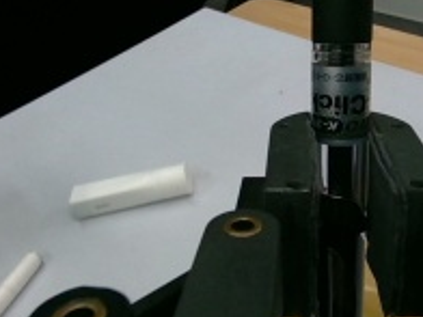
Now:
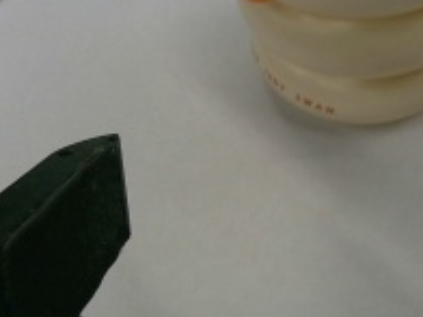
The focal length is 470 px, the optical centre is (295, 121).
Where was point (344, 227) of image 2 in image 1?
out of view
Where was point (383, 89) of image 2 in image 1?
out of view
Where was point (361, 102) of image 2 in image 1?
out of view
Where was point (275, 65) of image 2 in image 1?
out of view
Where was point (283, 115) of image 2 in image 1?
out of view
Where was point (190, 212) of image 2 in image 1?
out of view
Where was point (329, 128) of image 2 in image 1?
out of view
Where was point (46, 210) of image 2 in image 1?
on the gripper
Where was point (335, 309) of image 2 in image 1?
out of view
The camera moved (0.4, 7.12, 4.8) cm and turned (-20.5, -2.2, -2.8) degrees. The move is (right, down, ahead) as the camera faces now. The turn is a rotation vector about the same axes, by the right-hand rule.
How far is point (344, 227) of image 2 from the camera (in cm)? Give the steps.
Same point in image 1: out of view, so can't triangulate
Estimated depth ≈ 18.4 cm
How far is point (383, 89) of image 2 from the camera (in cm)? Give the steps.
Same point in image 1: out of view, so can't triangulate
Estimated depth ≈ 17.9 cm
